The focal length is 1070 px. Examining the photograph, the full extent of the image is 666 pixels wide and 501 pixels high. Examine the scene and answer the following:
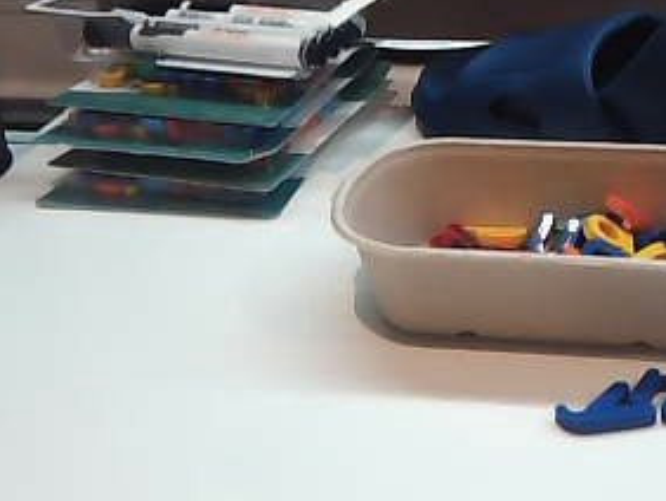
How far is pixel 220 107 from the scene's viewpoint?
578 millimetres

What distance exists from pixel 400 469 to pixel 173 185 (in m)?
0.252

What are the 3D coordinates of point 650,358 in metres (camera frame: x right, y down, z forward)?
(0.126, 0.043, 0.418)

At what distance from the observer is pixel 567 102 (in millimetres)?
539

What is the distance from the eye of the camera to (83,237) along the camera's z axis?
558mm

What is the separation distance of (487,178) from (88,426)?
0.205 m

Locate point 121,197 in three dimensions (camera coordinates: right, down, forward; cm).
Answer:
(-11.1, -2.9, 59.7)

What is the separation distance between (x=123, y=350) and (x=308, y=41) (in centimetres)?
20.3

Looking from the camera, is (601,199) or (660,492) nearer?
(660,492)

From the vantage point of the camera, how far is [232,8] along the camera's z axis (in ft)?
2.112

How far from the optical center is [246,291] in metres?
0.496

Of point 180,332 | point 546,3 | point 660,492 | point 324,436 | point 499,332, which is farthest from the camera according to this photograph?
point 546,3

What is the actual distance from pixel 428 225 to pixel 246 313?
9.4 cm

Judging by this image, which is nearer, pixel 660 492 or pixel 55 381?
pixel 660 492

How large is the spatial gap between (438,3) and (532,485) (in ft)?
1.419

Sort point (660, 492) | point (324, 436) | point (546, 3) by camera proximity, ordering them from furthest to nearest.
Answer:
1. point (546, 3)
2. point (324, 436)
3. point (660, 492)

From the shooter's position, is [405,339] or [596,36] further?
[596,36]

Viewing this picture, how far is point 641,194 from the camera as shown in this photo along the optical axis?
479mm

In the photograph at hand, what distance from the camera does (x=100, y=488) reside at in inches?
15.26

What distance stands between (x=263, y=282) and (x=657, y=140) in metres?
0.202

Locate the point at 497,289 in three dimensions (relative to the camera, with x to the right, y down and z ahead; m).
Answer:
(0.063, 0.015, 0.413)

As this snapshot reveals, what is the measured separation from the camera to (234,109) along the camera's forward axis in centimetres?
57.4

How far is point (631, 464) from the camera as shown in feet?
1.199
